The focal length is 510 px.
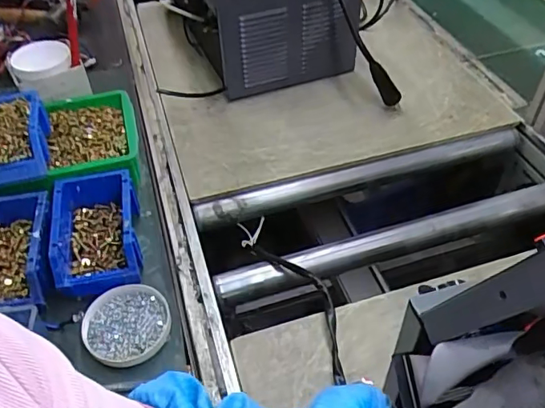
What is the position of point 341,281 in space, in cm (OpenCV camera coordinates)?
(13.5, 15.3, 100.1)

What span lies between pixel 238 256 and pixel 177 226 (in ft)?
0.344

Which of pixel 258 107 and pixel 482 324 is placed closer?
pixel 482 324

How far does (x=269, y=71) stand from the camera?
3.303 ft

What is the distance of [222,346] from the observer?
0.628 metres

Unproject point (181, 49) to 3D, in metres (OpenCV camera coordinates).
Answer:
(-0.200, -0.340, 1.113)

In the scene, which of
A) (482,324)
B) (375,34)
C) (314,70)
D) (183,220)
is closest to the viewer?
(482,324)

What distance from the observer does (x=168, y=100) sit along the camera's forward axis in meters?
0.939

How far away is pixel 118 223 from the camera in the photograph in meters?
0.704

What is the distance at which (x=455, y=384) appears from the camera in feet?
0.979

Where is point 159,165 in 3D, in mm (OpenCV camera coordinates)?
(-191, -66, 862)

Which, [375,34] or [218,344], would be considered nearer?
[218,344]

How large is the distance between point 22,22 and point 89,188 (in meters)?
0.575

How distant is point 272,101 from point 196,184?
0.857 feet

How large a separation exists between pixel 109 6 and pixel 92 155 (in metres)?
0.582

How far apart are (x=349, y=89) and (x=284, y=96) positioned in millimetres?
127

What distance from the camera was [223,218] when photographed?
0.815 metres

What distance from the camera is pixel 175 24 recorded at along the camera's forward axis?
1.113 meters

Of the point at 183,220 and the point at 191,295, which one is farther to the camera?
the point at 183,220

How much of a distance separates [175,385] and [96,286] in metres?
0.324

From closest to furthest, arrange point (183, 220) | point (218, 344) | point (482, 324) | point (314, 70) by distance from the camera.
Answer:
point (482, 324) < point (218, 344) < point (183, 220) < point (314, 70)

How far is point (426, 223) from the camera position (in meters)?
0.779

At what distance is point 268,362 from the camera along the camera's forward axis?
24.27 inches
